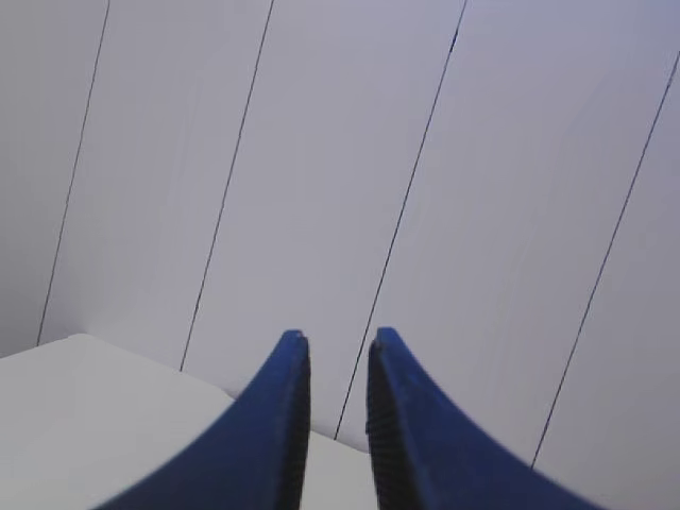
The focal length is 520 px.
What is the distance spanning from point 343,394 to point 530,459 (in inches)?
15.45

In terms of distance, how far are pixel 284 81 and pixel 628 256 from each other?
74.1 cm

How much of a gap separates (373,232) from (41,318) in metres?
0.932

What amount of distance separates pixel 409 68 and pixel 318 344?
60.1 centimetres

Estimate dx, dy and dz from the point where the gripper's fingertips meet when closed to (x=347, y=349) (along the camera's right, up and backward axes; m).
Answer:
(0.015, -0.219, -0.991)

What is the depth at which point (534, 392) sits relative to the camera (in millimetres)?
1017

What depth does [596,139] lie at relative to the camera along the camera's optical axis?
3.086ft

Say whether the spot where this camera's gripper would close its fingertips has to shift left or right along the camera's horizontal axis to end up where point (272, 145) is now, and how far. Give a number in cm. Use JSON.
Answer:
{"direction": "left", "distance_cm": 14.5}

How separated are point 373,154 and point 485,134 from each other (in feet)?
0.709

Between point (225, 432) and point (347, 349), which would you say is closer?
point (225, 432)

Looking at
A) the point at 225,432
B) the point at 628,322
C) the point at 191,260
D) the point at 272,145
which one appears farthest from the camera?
the point at 191,260

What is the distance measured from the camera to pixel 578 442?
1.009m

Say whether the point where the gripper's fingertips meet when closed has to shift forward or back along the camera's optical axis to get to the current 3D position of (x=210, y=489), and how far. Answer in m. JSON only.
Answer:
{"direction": "back", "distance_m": 0.058}

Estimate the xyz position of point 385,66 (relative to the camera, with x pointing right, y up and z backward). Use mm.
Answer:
(85, 326, -1015)

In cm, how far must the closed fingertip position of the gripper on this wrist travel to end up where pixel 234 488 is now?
6.0

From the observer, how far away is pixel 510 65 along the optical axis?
95.8 centimetres

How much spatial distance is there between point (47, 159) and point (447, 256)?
1000 mm

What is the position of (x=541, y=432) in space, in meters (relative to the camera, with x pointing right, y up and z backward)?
(0.389, -0.387, -1.024)

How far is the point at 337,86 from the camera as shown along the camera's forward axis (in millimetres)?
1046

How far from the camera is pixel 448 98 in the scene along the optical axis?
3.254 ft

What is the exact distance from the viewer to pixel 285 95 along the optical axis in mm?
1081

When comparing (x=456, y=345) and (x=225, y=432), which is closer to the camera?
(x=225, y=432)

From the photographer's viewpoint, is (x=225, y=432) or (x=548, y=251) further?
(x=548, y=251)

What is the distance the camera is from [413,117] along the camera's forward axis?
1.012 meters

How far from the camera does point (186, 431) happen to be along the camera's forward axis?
3.438ft

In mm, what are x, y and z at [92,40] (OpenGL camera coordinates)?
(-565, 441, -1197)

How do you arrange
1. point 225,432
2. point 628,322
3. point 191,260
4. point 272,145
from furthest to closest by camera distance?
point 191,260 → point 272,145 → point 628,322 → point 225,432
